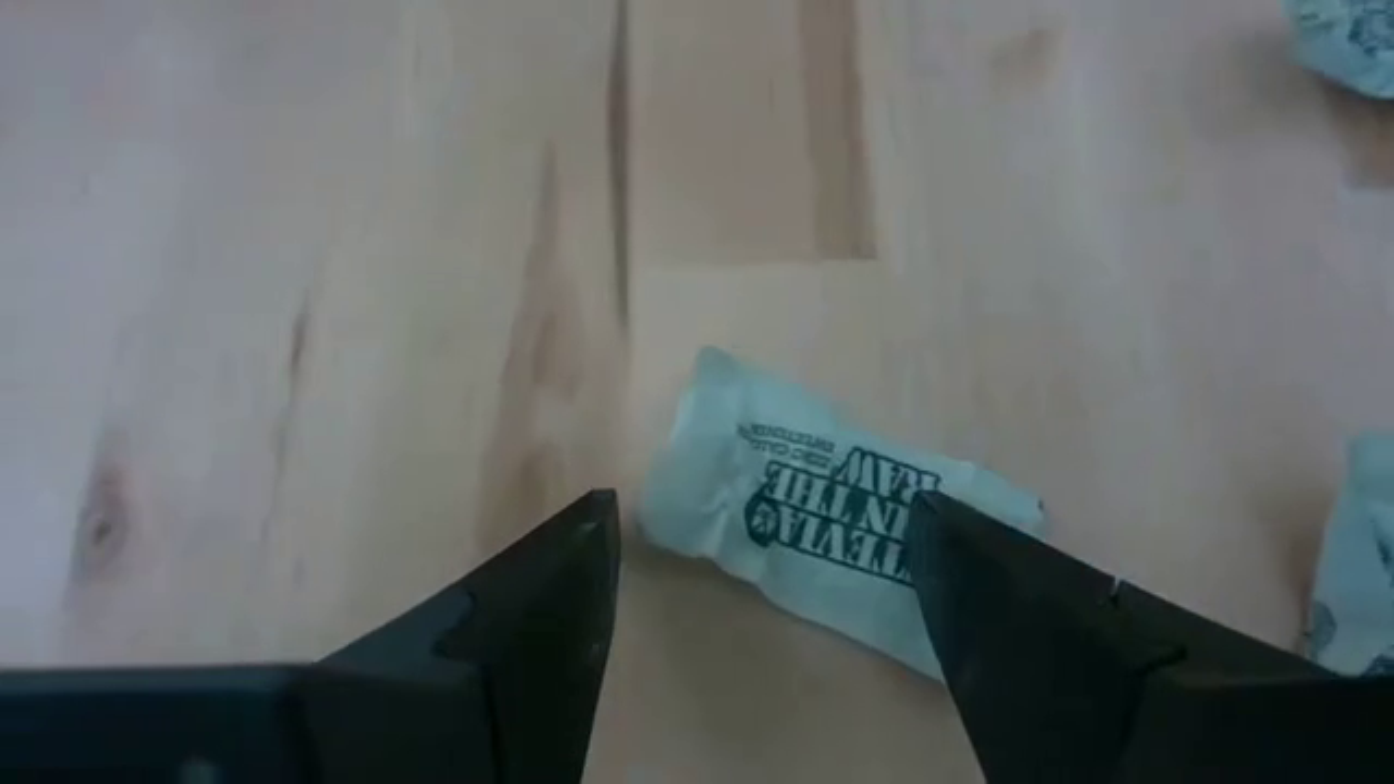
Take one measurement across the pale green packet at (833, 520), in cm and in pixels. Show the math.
True size ~ 3.0 cm
Edges: (792, 610), (872, 436)
Size in pixels = sqrt((872 - 792)**2 + (610 - 436)**2) = 192 px
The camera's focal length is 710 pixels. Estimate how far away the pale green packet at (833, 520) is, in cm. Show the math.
Depth = focal length * true size / size in pixels = 710 * 3.0 / 192 = 11.1 cm
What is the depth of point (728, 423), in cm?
11.4
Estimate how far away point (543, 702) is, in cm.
7.1
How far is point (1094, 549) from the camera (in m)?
0.111
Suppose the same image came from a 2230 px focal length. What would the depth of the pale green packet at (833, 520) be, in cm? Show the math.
Depth = focal length * true size / size in pixels = 2230 * 3.0 / 192 = 34.8 cm
